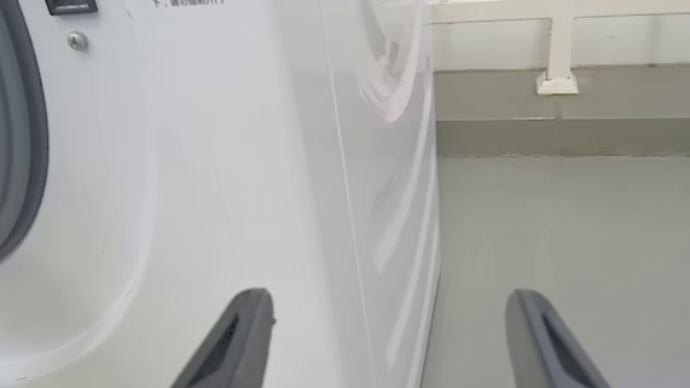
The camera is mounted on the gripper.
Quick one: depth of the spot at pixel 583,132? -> 95.5cm
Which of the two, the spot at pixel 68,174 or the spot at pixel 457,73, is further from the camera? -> The spot at pixel 457,73
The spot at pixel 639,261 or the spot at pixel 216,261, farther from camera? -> The spot at pixel 639,261
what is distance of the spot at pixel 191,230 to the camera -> 27.4cm
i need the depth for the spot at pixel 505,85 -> 105.9cm
